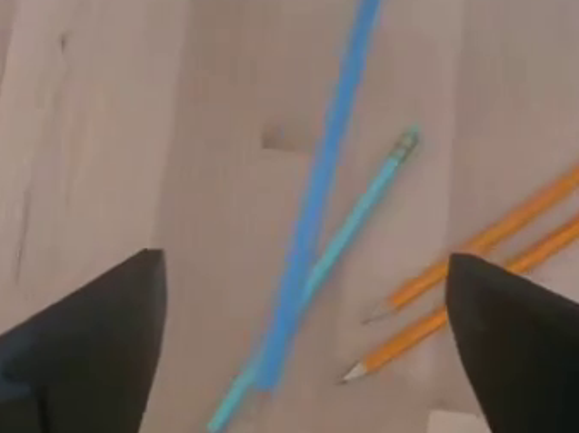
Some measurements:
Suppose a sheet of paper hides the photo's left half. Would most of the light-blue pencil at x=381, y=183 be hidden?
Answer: no
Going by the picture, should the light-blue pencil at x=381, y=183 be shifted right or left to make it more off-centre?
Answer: right
